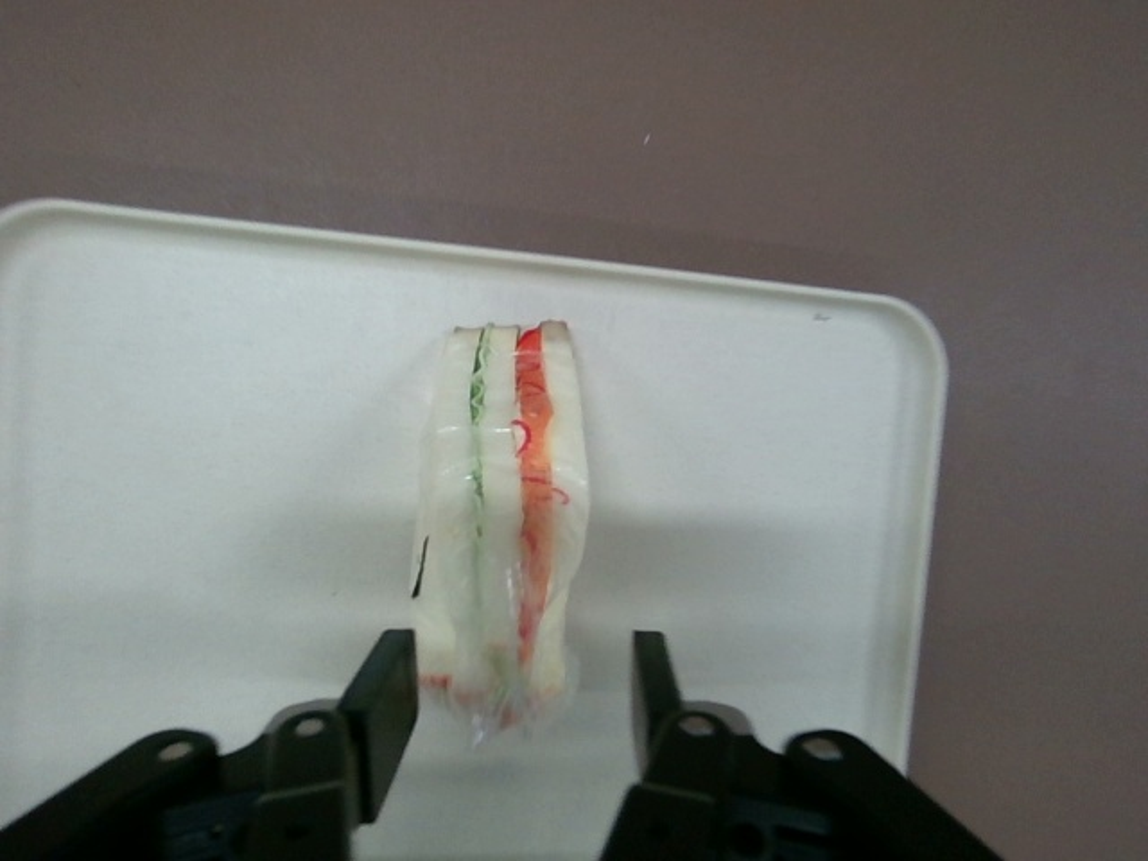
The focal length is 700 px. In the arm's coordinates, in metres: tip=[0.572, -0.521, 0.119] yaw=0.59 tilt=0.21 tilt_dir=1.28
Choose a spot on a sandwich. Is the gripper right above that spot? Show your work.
Sandwich: pixel (503, 521)
Where the gripper would land: (513, 610)
Error right in the picture ≈ -0.002 m
Error up in the picture ≈ 0.027 m
Picture right, in the arm's axes = (cos(yaw), sin(yaw)) = (cos(0.59), sin(0.59)) = (0.831, 0.556)
Picture up, in the arm's axes = (-sin(yaw), cos(yaw)) = (-0.556, 0.831)
Move = error right * picture right + error up * picture up = -0.002 * (0.831, 0.556) + 0.027 * (-0.556, 0.831) = (-0.017, 0.021) m
New position = tip + move = (0.572, -0.521) + (-0.017, 0.021) = (0.555, -0.500) m
Distance to move = sqrt((-0.017)^2 + 0.021^2) = 0.027 m
Lined up (within 0.02 m)? 0.027 >= 0.02, so no
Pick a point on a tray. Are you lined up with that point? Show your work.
Tray: pixel (216, 449)
Where the gripper would land: (513, 610)
Error right in the picture ≈ -0.104 m
Error up in the picture ≈ 0.047 m
Picture right, in the arm's axes = (cos(yaw), sin(yaw)) = (cos(0.59), sin(0.59)) = (0.831, 0.556)
Picture up, in the arm's axes = (-sin(yaw), cos(yaw)) = (-0.556, 0.831)
Move = error right * picture right + error up * picture up = -0.104 * (0.831, 0.556) + 0.047 * (-0.556, 0.831) = (-0.113, -0.019) m
New position = tip + move = (0.572, -0.521) + (-0.113, -0.019) = (0.459, -0.540) m
Distance to move = sqrt((-0.113)^2 + (-0.019)^2) = 0.115 m
Lined up (within 0.02 m)? 0.115 >= 0.02, so no
